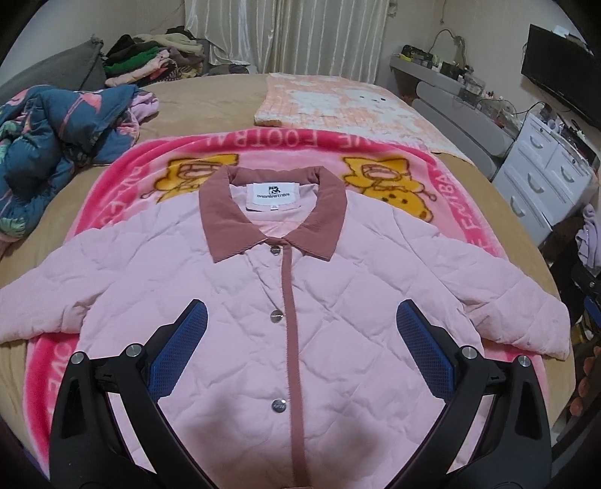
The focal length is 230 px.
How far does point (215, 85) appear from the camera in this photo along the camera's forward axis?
0.997 meters

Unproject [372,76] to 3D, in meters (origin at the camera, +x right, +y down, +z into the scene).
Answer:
(0.824, -1.870, 2.087)

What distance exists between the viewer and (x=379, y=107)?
880 mm

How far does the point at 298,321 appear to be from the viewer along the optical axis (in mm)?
248

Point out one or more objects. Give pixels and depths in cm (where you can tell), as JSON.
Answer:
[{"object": "pink cartoon blanket", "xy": [443, 176], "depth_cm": 49.2}, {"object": "dusty-rose collar", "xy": [241, 222], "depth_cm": 32.0}, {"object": "pink quilted jacket", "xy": [232, 285], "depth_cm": 26.9}, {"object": "folded peach blanket", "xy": [339, 98], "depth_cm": 90.2}, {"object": "crumpled blue floral quilt", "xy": [48, 135]}]

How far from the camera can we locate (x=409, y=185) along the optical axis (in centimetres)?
47.0

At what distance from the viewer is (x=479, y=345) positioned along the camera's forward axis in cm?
21.8

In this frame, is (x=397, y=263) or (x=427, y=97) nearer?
(x=397, y=263)

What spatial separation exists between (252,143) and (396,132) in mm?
503

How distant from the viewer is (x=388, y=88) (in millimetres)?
2242

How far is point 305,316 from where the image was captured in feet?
0.828

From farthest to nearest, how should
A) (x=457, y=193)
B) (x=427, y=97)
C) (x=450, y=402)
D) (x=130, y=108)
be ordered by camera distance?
(x=427, y=97) → (x=130, y=108) → (x=457, y=193) → (x=450, y=402)

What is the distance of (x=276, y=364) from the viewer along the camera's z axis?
0.213 m

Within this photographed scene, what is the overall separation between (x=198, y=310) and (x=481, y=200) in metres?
0.698

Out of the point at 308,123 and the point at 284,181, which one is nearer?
the point at 284,181

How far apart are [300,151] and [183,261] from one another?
370 mm

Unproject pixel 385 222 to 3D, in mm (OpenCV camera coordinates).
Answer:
(135, -28, 350)

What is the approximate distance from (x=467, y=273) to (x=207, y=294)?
36.3 centimetres
